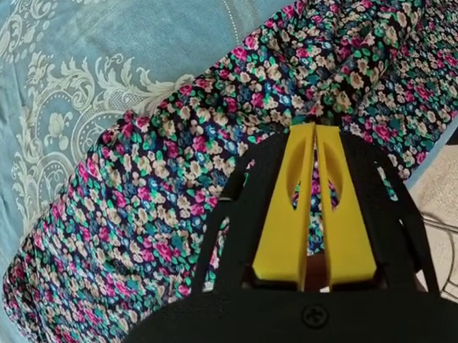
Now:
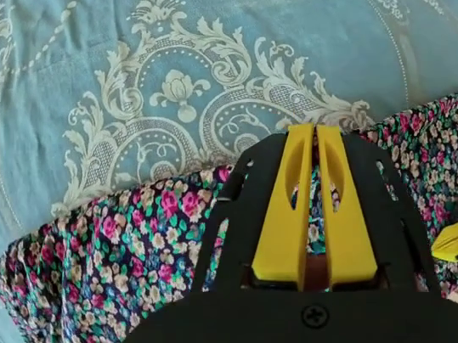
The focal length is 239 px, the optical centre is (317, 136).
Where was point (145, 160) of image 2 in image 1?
[50, 186]
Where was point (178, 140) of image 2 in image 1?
[62, 164]
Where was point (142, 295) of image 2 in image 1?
[68, 286]
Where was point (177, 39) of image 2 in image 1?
[51, 88]
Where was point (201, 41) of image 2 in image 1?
[64, 81]
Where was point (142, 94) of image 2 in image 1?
[40, 140]
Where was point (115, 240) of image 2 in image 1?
[43, 249]
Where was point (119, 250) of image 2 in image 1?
[47, 256]
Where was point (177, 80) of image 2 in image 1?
[55, 120]
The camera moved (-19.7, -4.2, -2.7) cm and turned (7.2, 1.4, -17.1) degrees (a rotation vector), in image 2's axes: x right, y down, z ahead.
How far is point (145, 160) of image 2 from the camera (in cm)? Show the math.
Match in image 1: (50, 186)
Lens distortion: too large to triangulate
Depth by eye ≈ 20.6 cm
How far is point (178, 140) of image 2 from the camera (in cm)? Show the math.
Match in image 1: (62, 164)
Lens distortion: too large to triangulate
Depth by eye ≈ 22.1 cm
